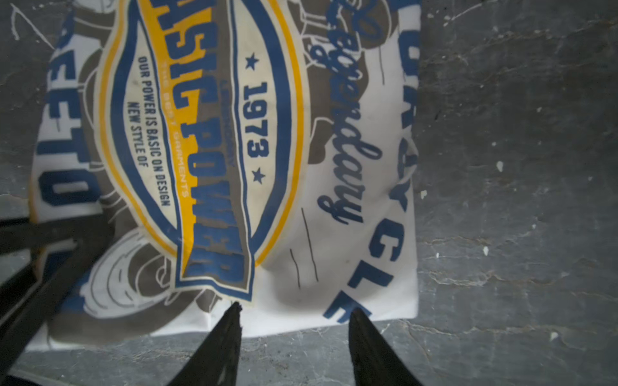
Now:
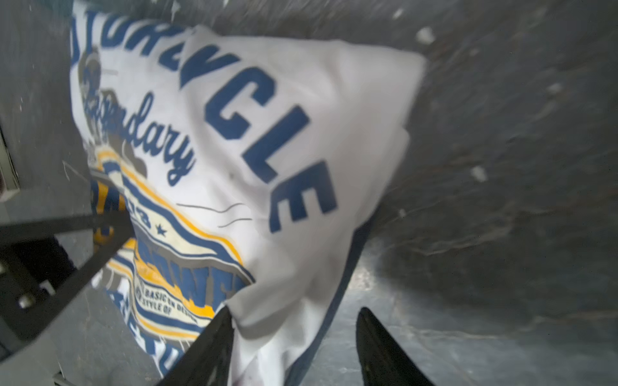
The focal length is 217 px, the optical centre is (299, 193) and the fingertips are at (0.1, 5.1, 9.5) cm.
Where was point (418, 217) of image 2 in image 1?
[445, 261]
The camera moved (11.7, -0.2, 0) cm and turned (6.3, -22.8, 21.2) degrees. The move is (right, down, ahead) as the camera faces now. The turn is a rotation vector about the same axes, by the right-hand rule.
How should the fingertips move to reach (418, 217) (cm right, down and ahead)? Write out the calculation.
Match in image 1: (445, 261)
Lens distortion: small
Corrected for the turn = (445, 261) rotated by (-6.3, 22.8, -21.2) degrees = (675, 218)
Disparity in x = 675 - 418 = 257 px
Pixels from centre = 675 - 299 = 376 px
Depth = (focal length * move right - pixels from centre * move ahead) / disparity = (217 * 11.7 - 376 * 0) / 257 = (2538.9 - 0) / 257 = 2538.9 / 257 = 9.9 cm
Right of the camera = (x - centre x) * depth / focal length = (418 - 299) * 9.9 / 217 = 5.4 cm
Down from the camera = (y - centre y) * depth / focal length = (217 - 193) * 9.9 / 217 = 1.1 cm
From the fingertips = (right, down, depth) - fingertips = (5.4, 1.1, 9.9) - (0.1, 5.1, 9.5) = (5.3, -4.0, 0.4) cm
Between the fingers? no
